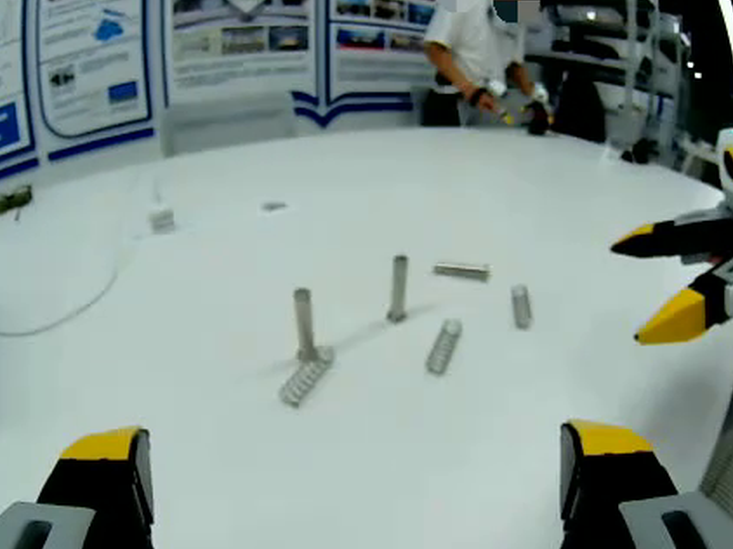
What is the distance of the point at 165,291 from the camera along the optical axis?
33.9 cm

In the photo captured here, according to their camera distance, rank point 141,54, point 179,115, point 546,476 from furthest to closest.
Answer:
point 141,54 > point 179,115 > point 546,476

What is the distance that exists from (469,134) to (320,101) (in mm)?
1334

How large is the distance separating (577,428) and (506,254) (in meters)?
0.36

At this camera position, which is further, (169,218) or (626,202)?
(626,202)

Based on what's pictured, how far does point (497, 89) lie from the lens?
1.27m

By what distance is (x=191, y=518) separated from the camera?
151mm

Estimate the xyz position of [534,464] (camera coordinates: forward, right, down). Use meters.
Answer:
(0.187, 0.103, 0.116)

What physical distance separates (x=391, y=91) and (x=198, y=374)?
261.3 centimetres

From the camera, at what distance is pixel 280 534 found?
0.15 metres

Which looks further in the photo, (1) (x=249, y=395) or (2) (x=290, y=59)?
(2) (x=290, y=59)

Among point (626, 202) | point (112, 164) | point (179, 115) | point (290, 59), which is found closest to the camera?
point (626, 202)

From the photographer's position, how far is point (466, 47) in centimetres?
131.3

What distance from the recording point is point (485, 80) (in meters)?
1.32

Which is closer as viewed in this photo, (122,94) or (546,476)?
(546,476)

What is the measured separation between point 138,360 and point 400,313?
223 mm

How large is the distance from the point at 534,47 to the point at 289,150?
2.19 metres

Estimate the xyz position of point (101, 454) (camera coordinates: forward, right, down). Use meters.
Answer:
(0.067, -0.066, 0.047)

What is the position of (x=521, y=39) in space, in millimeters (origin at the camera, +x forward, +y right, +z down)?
(1370, 752, -1096)

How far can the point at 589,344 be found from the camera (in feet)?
0.92

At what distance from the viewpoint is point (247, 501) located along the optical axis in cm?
16.7

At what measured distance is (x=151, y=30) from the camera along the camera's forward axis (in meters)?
1.44

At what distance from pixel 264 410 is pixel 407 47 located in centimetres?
273.6
